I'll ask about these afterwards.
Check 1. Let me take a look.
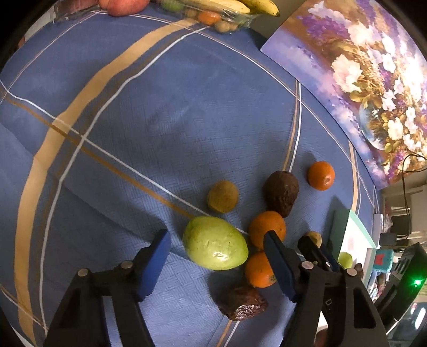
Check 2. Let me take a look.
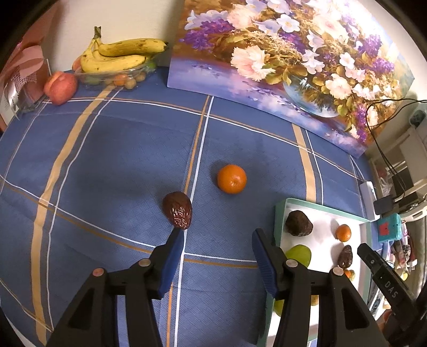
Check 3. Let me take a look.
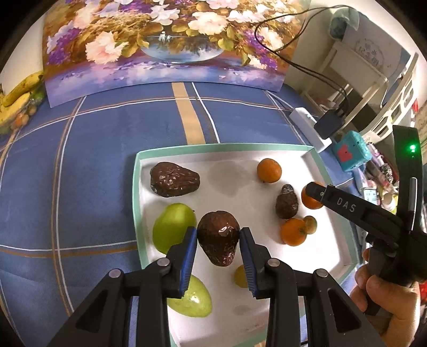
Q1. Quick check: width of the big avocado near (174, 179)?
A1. 34 mm

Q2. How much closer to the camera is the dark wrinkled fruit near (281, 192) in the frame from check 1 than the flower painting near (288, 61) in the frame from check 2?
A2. 79 mm

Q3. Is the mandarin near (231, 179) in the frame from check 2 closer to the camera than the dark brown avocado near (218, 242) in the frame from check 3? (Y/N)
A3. N

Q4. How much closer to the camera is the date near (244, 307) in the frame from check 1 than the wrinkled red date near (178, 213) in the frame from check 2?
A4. 74 mm

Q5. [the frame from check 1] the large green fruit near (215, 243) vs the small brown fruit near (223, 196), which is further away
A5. The small brown fruit

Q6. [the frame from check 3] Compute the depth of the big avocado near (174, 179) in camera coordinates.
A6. 162 mm

